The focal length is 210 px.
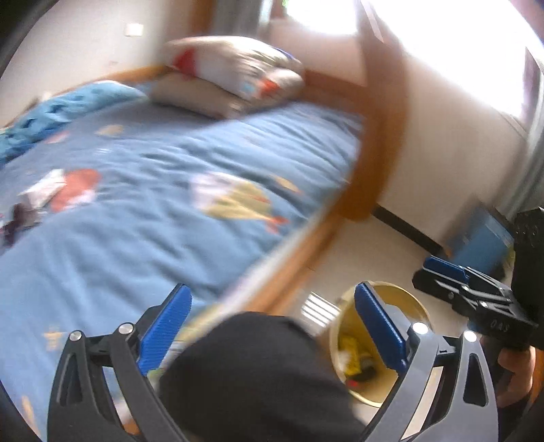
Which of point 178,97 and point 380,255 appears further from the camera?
point 380,255

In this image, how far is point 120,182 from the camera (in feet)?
0.97

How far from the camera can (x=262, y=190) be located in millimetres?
345

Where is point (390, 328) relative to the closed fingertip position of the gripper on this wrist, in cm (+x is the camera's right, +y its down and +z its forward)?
(5.0, 0.9, -5.9)

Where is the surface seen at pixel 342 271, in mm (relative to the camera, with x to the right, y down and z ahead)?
(272, 172, 775)

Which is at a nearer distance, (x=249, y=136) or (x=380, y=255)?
(x=249, y=136)

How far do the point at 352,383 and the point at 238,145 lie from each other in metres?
0.69

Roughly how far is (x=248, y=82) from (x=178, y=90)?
11.62 inches

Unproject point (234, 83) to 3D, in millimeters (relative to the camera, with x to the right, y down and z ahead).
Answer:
(-120, -445, 529)

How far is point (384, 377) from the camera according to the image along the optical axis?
0.40 m

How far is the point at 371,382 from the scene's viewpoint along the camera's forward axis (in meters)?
0.43

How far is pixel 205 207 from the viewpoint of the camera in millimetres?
297

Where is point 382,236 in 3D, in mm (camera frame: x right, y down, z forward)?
(562, 50, 965)

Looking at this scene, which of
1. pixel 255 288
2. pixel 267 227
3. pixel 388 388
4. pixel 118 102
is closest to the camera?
pixel 255 288

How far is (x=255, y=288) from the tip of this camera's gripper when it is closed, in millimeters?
151

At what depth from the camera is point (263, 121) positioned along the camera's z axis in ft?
1.87

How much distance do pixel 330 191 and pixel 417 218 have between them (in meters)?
0.84

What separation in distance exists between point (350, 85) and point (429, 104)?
0.39m

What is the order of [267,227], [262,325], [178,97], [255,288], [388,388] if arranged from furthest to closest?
[178,97]
[388,388]
[267,227]
[255,288]
[262,325]

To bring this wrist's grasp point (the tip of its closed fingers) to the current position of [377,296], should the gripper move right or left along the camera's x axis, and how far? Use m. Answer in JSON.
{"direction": "right", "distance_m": 0.053}

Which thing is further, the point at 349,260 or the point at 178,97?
the point at 349,260

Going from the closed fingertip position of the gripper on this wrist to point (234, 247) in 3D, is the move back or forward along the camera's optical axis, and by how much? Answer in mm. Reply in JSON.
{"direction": "forward", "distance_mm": 132}

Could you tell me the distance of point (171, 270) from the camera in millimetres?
218

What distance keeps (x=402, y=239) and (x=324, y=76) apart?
923 millimetres

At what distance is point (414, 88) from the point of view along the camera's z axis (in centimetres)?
61.3

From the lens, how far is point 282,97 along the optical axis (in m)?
0.72

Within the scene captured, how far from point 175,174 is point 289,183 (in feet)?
0.67
